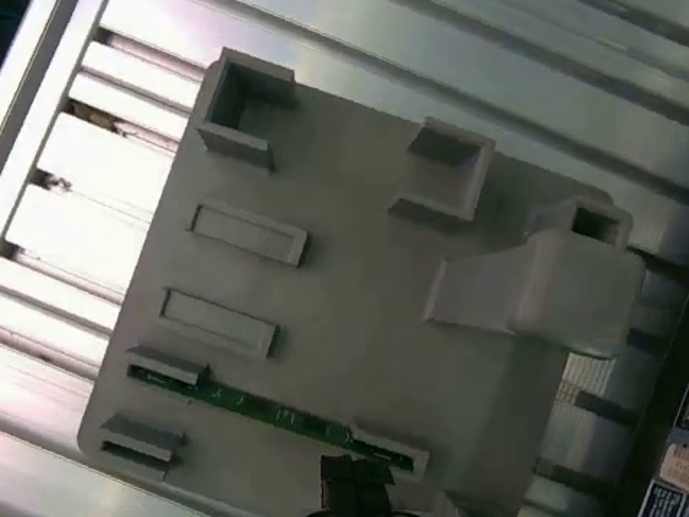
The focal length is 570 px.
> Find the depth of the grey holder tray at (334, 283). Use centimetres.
approx. 28.0 centimetres
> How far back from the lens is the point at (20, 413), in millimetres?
approx. 275 millimetres
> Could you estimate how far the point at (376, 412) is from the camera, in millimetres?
approx. 279 millimetres
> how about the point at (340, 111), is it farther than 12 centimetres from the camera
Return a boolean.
true
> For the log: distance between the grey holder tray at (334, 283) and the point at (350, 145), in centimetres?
approx. 6.9 centimetres
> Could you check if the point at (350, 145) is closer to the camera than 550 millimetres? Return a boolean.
true
